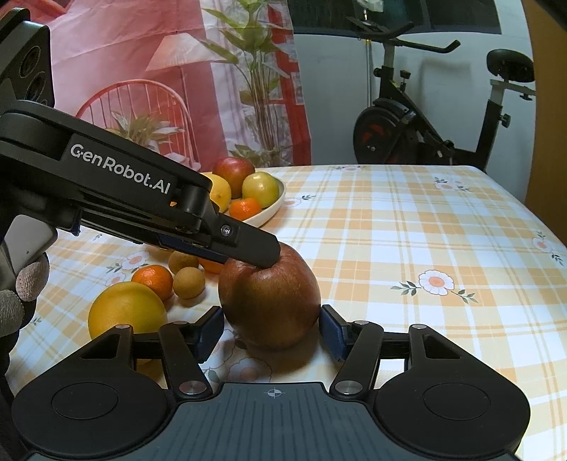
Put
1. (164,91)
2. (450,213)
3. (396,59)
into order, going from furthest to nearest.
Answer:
(396,59) > (164,91) > (450,213)

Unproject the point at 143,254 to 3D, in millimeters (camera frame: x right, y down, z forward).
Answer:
(-155, 8, 296)

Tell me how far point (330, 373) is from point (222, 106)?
2.981 feet

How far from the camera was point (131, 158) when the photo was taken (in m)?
0.068

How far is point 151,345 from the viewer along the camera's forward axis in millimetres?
84

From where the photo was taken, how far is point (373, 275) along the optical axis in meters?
0.201

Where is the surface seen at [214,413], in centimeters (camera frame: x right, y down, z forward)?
(-1.2, 3.6, 4.9)

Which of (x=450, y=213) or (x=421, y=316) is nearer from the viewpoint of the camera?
(x=421, y=316)

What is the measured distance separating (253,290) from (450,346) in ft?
0.284

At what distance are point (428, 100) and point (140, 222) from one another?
1555mm

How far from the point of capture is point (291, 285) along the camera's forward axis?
0.122 m

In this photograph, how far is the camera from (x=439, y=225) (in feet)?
0.800

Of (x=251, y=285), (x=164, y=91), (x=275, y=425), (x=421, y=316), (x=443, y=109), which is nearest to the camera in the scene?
(x=275, y=425)

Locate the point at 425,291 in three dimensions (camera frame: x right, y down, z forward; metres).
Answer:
(0.117, 0.033, 0.174)

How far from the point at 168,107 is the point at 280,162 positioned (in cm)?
49.7

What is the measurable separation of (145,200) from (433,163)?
122.1 centimetres

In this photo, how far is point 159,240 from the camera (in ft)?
0.513

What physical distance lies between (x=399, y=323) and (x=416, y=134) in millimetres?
1204

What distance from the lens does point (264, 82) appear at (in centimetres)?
85.9

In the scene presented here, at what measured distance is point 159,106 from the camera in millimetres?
693

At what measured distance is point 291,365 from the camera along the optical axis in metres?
0.149

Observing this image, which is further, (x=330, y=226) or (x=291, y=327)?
(x=330, y=226)

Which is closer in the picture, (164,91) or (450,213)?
(450,213)
